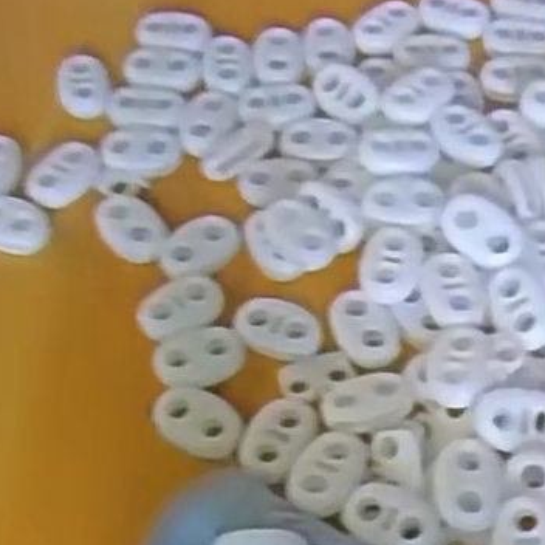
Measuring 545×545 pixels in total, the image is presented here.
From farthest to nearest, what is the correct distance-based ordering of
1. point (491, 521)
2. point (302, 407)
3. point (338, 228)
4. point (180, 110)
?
point (180, 110), point (338, 228), point (302, 407), point (491, 521)

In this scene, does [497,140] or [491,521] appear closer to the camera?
[491,521]

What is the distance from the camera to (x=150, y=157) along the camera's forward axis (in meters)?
0.301

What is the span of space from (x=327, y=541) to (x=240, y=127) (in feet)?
0.426

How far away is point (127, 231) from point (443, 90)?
9.6 centimetres

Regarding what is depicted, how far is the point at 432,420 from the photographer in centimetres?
24.7

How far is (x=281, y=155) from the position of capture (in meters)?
0.297

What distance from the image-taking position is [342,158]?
0.297 meters

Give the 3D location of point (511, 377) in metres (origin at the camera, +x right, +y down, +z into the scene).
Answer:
(0.057, 0.025, 0.243)

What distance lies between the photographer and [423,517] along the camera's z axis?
0.226 m

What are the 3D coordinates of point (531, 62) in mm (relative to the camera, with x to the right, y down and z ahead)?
(76, -61, 311)

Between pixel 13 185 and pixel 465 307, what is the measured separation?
0.433ft

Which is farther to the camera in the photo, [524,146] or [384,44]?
[384,44]

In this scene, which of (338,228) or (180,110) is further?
(180,110)

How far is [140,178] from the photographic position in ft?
0.986

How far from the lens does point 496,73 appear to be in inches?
12.21

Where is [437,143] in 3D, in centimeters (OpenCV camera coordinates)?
(4.5, -3.5, 28.9)

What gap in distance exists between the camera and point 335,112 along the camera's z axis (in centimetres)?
30.6

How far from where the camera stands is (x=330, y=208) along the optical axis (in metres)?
0.279

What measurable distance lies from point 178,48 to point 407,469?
155mm

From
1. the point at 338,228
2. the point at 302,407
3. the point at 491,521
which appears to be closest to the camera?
the point at 491,521

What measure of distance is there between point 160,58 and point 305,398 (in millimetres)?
124

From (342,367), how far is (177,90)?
105 mm
